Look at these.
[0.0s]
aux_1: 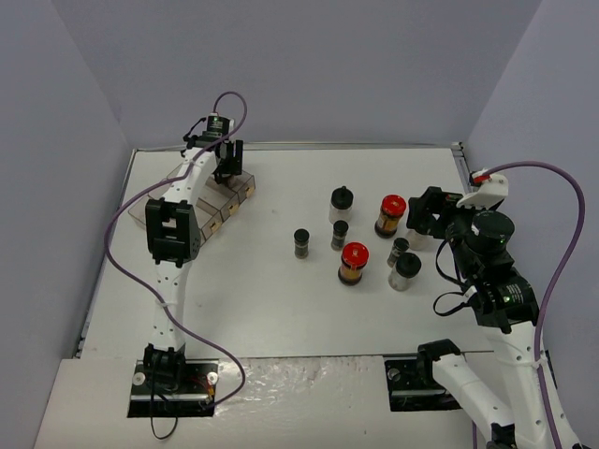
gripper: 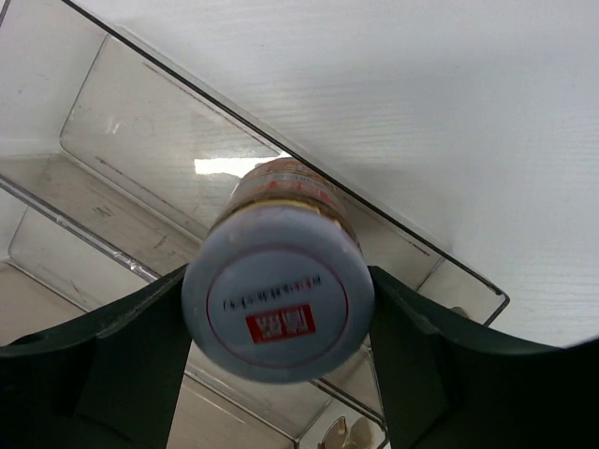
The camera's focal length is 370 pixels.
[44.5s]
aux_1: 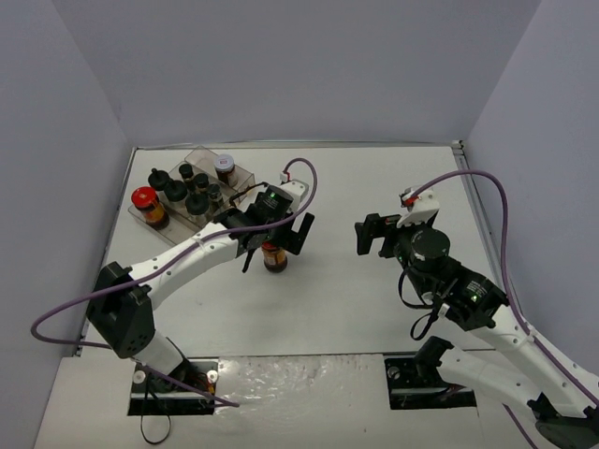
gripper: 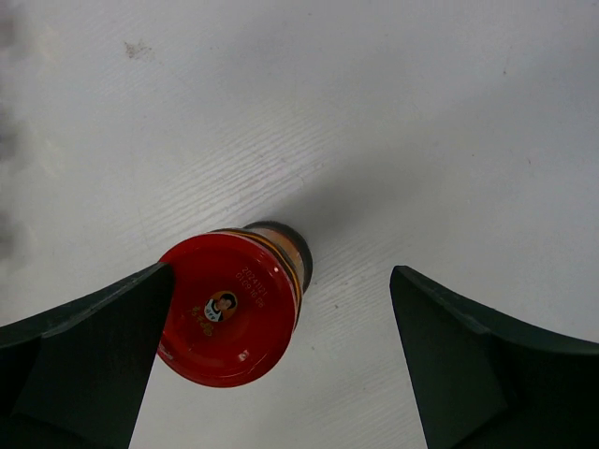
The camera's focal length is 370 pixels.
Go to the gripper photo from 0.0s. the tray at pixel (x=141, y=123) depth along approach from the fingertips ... 91 mm
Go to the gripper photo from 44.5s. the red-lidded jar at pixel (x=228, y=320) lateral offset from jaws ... 21 mm left
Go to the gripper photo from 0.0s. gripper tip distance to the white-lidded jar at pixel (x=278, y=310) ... 45 mm
